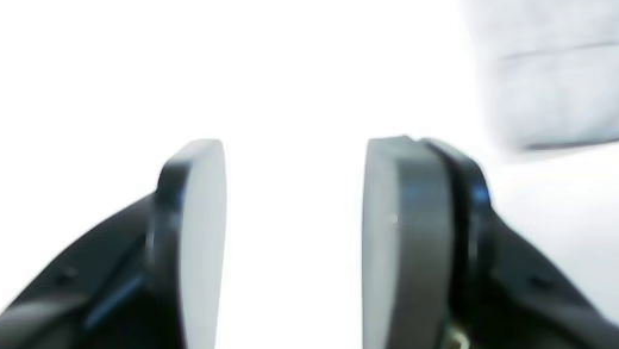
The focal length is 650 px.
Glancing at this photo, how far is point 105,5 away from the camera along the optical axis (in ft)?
0.726

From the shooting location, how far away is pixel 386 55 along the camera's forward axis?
185mm

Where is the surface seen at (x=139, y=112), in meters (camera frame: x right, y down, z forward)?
(-0.054, -0.019, 0.208)

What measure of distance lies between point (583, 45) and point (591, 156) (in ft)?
0.095

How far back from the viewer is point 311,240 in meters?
0.181

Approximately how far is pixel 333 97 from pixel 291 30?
1.02 inches

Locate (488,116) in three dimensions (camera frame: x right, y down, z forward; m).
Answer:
(0.047, -0.015, 0.172)

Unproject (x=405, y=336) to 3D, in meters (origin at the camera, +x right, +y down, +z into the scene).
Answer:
(0.013, 0.022, 0.085)

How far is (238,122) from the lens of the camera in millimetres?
196

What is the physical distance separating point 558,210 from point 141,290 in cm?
11.5

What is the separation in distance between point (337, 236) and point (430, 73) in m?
0.052

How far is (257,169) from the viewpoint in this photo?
191mm

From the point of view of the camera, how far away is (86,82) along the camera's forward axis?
8.54 inches

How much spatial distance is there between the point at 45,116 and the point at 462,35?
13.7 centimetres

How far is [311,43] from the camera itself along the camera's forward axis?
7.64 inches

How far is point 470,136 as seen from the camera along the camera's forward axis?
0.173m

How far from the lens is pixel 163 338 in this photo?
0.287 ft

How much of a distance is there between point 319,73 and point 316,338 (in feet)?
0.250
